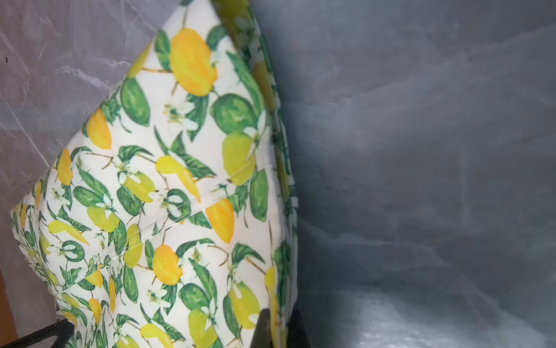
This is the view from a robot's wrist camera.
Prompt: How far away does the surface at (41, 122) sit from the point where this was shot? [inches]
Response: Around 10.4 in.

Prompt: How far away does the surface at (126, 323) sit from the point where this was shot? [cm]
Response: Around 18.2 cm.

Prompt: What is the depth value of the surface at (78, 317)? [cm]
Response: Around 24.5 cm.

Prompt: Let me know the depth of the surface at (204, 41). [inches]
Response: Around 3.7 in.

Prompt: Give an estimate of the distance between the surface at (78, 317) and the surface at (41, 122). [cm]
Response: Around 19.4 cm.

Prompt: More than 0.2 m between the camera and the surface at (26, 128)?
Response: Yes.

